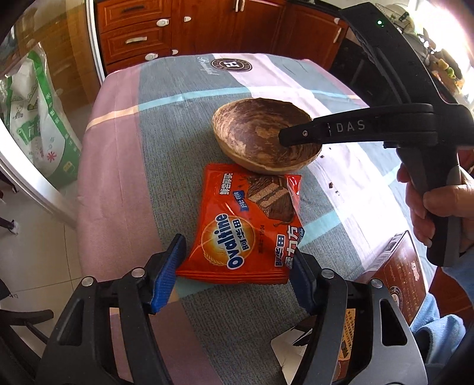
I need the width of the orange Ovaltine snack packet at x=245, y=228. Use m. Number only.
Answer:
0.063
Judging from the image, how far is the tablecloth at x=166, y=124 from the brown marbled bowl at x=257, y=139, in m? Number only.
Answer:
0.102
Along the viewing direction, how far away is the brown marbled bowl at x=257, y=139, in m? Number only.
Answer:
0.178
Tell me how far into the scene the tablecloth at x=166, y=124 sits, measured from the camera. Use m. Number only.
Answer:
0.185
